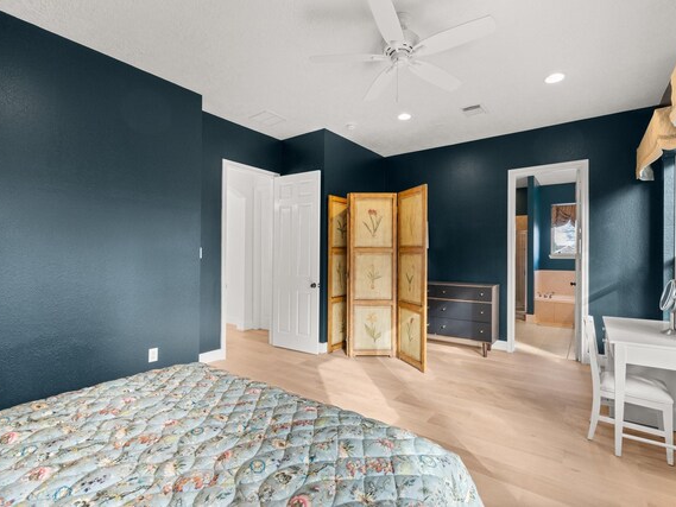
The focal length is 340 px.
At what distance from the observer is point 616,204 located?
3.81 m

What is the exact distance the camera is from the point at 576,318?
4.11m

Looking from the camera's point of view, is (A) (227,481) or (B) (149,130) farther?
(B) (149,130)

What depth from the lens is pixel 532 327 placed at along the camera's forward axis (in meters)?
5.98

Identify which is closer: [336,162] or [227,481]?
[227,481]

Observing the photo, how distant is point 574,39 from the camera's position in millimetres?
2484

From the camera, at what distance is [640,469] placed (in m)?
2.00

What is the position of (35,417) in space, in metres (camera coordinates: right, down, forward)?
(-1.24, 0.67, 1.39)

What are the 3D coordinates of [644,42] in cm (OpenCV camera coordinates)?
(231, -159, 248)

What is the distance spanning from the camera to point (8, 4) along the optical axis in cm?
224

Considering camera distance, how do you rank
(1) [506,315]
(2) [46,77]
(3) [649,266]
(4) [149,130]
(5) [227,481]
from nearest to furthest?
(5) [227,481], (2) [46,77], (4) [149,130], (3) [649,266], (1) [506,315]

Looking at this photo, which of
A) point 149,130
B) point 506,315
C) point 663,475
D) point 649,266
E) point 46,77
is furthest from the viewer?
point 506,315

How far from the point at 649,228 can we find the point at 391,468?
167 inches

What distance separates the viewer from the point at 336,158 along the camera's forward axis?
15.2 ft

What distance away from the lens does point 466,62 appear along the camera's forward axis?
2.81 meters

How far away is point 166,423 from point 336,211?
3490 mm

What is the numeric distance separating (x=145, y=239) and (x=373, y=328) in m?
2.77

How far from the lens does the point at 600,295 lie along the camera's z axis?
3.86 meters

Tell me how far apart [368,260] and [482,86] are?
7.54 ft

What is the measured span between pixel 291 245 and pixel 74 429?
3444 millimetres

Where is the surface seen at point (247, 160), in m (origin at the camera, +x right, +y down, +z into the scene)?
(-1.18, -1.21, 4.39)

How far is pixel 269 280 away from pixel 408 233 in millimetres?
2602

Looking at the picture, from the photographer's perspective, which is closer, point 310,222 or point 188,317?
point 188,317
